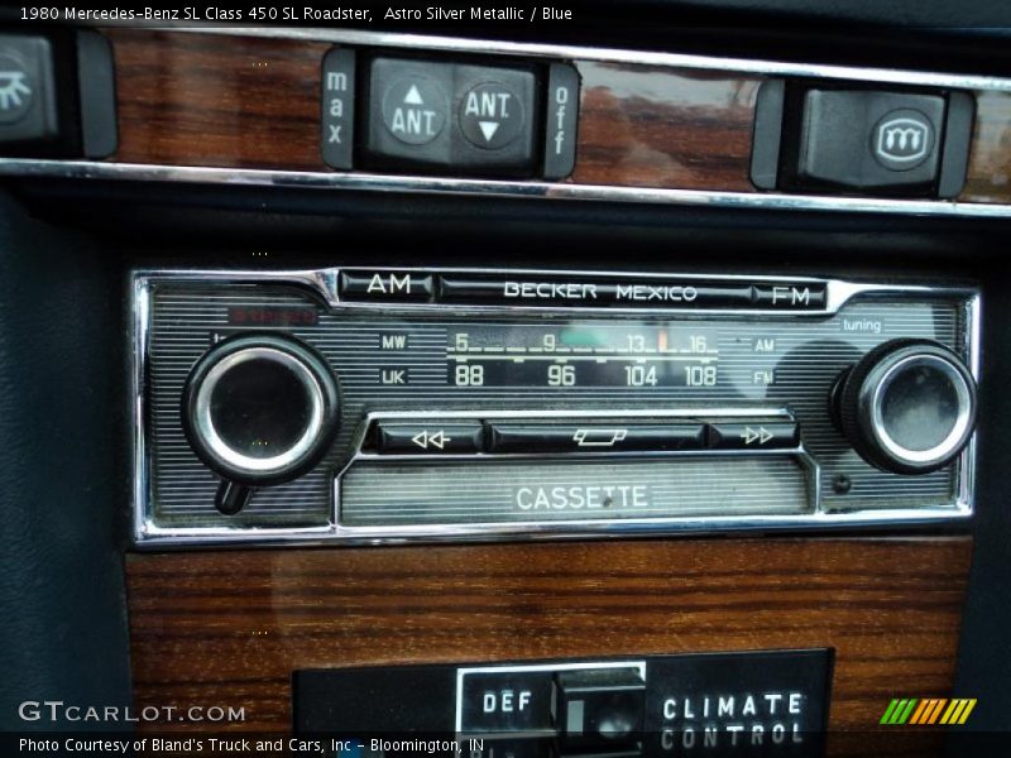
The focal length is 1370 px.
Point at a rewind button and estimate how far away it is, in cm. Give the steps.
Position in the image: (429, 439)
Opposite edges: (374, 437), (483, 439)
Size in pixels = sqrt((483 - 374)^2 + (439 - 437)^2) = 109 px
Physical size ≈ 2.3 cm
Depth = focal length * physical size / size in pixels = 1370 * 2.3 / 109 = 28.9 cm
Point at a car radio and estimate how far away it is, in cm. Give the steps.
Position in the image: (544, 407)
Opposite edges: (139, 407), (973, 401)
Size in pixels = sqrt((973 - 139)^2 + (407 - 401)^2) = 834 px
Physical size ≈ 18.2 cm
Depth = focal length * physical size / size in pixels = 1370 * 18.2 / 834 = 29.9 cm
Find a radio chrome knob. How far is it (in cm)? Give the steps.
Position in the image: (259, 413)
Opposite edges: (215, 504), (295, 340)
Size in pixels = sqrt((295 - 215)^2 + (504 - 340)^2) = 182 px
Physical size ≈ 3.8 cm
Depth = focal length * physical size / size in pixels = 1370 * 3.8 / 182 = 28.6 cm
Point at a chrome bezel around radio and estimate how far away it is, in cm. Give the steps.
Position in the image: (535, 532)
Opposite edges: (137, 425), (977, 374)
Size in pixels = sqrt((977 - 137)^2 + (425 - 374)^2) = 842 px
Physical size ≈ 18.3 cm
Depth = focal length * physical size / size in pixels = 1370 * 18.3 / 842 = 29.8 cm
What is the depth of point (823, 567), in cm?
31.6
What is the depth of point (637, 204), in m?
0.279
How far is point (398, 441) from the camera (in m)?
0.292
